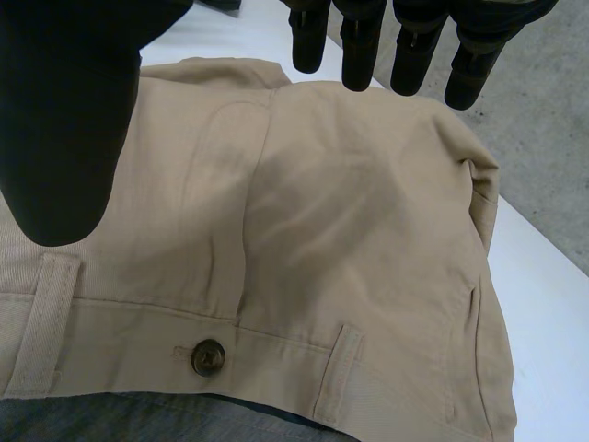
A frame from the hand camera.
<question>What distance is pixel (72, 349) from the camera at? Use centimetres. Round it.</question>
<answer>15 cm</answer>
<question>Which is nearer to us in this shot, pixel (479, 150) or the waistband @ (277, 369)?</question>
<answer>the waistband @ (277, 369)</answer>
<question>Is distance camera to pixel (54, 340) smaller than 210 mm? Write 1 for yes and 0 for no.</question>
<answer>1</answer>
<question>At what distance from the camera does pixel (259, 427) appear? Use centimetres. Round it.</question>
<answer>18 cm</answer>
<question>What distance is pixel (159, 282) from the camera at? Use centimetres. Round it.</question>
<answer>19 cm</answer>
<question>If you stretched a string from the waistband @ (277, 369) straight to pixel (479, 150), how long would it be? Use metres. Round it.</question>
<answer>0.24 m</answer>
